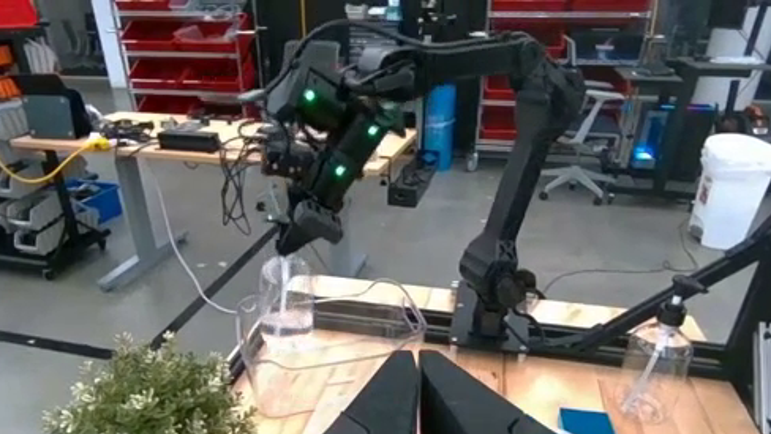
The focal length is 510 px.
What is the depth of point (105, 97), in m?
5.12
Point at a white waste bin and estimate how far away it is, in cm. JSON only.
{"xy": [741, 160], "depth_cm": 283.7}
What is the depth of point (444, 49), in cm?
57.8
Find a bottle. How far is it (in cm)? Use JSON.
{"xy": [654, 384], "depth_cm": 68.6}
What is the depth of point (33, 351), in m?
2.25
